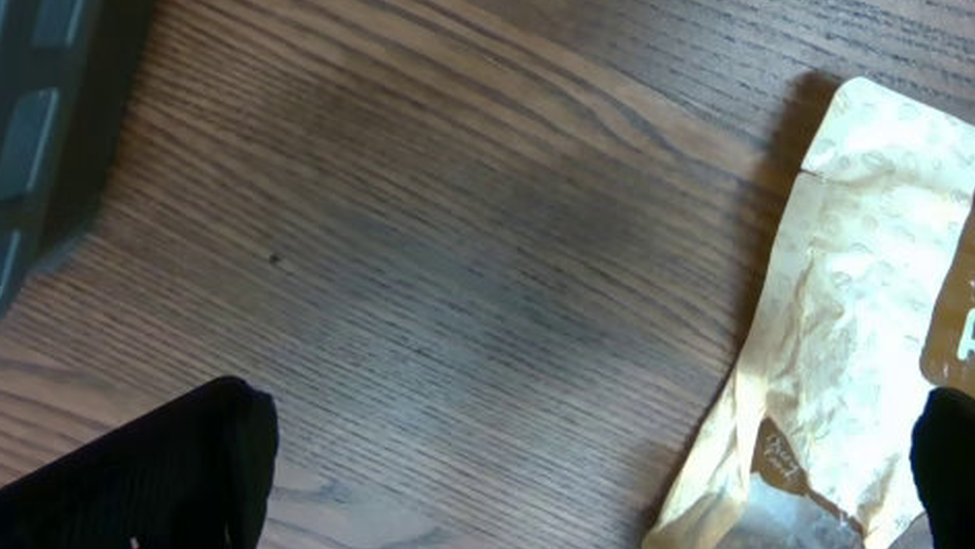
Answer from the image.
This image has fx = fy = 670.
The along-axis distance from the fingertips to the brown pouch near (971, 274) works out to 74 mm.
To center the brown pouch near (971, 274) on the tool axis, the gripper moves 100 mm to the right and 26 mm down.
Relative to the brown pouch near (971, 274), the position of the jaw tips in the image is lower.
